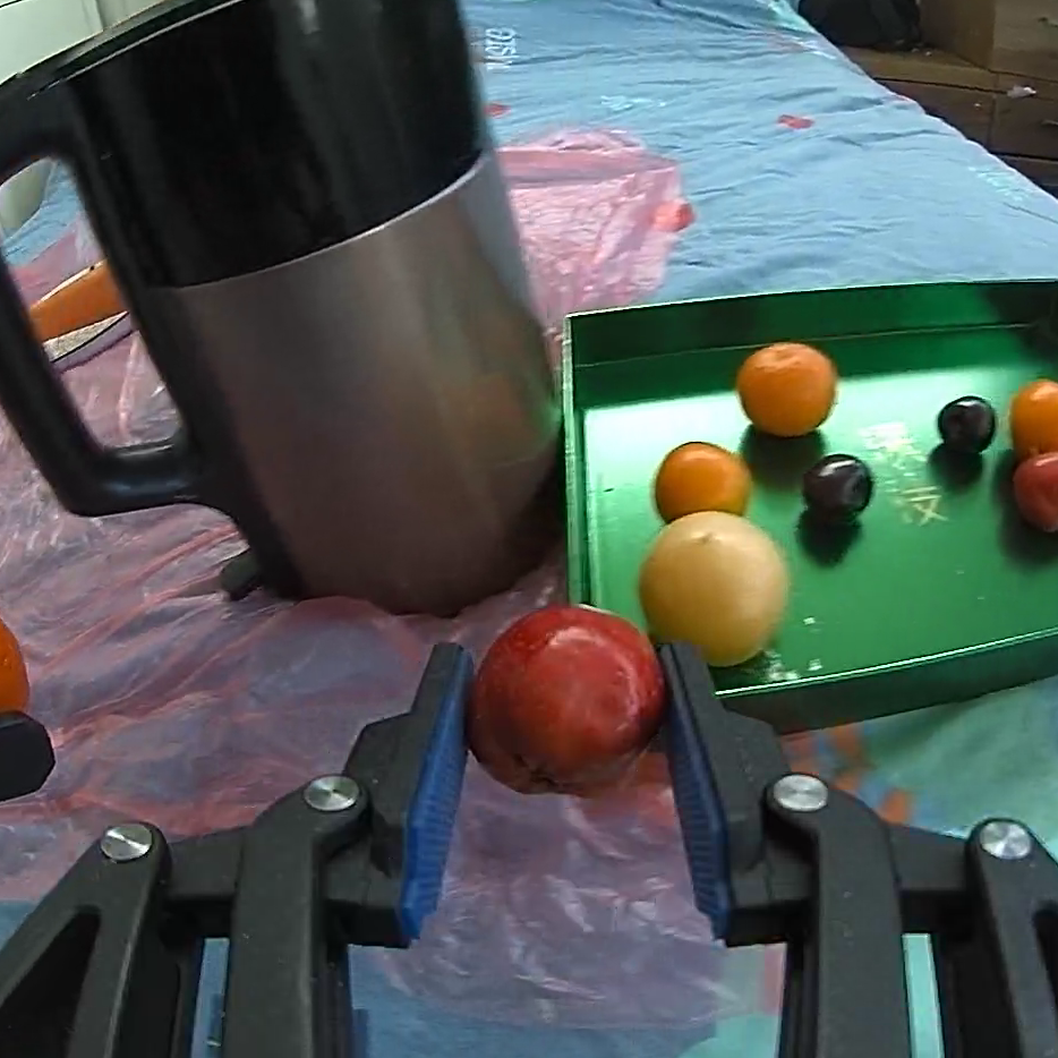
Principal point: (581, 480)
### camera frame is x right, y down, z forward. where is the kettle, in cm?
-7.0, -8.1, 14.8

